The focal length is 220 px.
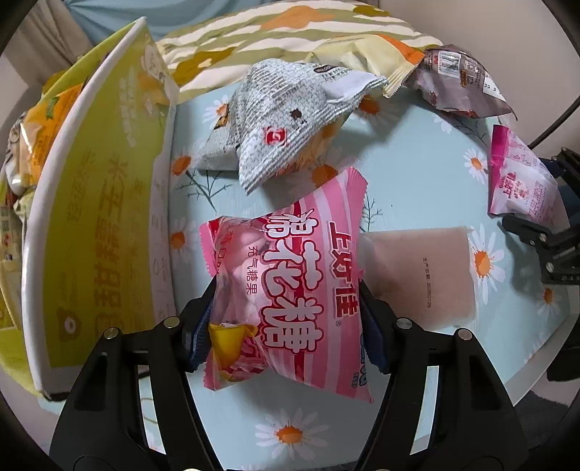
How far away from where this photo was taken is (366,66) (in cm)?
12.7

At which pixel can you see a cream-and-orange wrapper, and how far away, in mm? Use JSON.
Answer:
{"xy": [381, 58], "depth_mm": 125}

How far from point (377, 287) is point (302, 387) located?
0.09 meters

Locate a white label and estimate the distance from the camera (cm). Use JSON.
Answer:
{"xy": [449, 63], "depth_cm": 12.7}

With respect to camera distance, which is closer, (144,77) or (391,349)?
(391,349)

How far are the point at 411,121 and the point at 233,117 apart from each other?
0.16m

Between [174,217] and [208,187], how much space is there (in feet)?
0.13

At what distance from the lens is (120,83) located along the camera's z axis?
0.311 ft

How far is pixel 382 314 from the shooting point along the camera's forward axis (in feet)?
0.26

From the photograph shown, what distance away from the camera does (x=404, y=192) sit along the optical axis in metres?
0.15

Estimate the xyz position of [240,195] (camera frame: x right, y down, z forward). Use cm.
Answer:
(-3.8, -2.0, 16.8)

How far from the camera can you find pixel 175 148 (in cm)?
19.5

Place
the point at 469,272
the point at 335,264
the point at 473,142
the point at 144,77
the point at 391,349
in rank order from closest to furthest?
the point at 391,349 → the point at 335,264 → the point at 469,272 → the point at 144,77 → the point at 473,142

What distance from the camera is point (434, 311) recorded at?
0.10 metres

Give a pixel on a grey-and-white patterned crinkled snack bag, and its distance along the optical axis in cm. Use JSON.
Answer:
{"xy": [290, 127], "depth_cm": 9.7}

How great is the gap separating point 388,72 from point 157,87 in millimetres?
202

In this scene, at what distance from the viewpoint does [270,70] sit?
0.10m

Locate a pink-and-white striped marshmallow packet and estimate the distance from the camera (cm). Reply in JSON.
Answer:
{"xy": [290, 290], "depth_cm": 7.7}

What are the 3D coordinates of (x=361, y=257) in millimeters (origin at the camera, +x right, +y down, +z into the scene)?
(40, 20, 118)

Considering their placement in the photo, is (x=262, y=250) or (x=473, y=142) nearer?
(x=262, y=250)

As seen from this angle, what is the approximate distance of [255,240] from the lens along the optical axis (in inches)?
3.32
